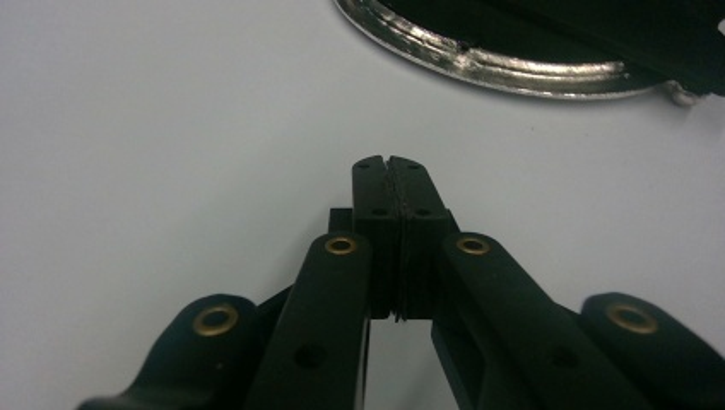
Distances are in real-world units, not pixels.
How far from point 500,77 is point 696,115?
8.1 centimetres

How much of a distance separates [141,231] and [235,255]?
0.04 meters

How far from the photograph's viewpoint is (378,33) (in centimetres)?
17.0

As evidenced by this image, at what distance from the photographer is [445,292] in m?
0.08

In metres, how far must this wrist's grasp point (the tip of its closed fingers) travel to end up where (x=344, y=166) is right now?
0.04

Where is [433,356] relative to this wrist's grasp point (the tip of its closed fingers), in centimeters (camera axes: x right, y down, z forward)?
(1.6, 4.9, 0.1)

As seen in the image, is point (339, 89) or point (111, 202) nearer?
point (111, 202)

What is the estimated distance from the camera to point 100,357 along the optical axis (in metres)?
0.11

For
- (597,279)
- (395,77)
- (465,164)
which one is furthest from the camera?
(395,77)

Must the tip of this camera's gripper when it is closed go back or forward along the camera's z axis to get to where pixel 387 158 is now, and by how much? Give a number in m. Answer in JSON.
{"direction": "forward", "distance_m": 0.034}

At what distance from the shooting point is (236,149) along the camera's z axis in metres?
0.14

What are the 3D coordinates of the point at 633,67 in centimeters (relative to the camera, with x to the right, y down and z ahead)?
(11.2, -5.7, 15.2)

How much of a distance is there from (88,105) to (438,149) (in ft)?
0.49

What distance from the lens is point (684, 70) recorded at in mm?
142

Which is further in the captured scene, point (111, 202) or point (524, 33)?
point (524, 33)

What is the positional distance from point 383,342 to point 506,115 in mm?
103

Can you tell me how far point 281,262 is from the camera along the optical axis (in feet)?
0.40

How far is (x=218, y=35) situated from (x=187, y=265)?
0.12 m

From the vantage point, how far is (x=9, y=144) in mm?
148

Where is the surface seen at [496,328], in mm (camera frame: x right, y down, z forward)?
(20, 18, 55)

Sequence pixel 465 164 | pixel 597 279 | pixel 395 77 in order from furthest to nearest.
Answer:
pixel 395 77 > pixel 465 164 > pixel 597 279

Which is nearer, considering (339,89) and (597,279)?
(597,279)

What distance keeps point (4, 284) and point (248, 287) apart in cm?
8.0

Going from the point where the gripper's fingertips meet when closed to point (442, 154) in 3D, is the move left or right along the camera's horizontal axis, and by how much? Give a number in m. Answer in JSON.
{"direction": "right", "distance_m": 0.026}

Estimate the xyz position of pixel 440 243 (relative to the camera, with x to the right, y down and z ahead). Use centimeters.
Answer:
(1.6, 0.8, 7.8)

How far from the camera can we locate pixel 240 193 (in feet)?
0.45

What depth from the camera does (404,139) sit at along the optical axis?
0.481 ft
